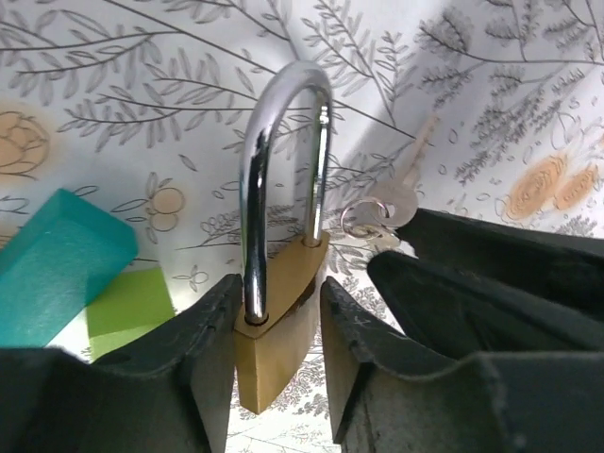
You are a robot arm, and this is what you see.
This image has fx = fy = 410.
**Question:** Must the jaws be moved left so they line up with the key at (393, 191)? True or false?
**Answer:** False

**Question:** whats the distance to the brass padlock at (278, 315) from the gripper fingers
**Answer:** Around 23 mm

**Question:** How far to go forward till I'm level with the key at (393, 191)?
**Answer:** Around 34 mm

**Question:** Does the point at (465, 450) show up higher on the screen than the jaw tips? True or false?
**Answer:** False

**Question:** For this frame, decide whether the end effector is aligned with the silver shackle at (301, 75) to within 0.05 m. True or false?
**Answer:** False

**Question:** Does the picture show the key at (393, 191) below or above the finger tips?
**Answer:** Above

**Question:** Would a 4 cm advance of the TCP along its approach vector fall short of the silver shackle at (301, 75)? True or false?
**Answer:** False

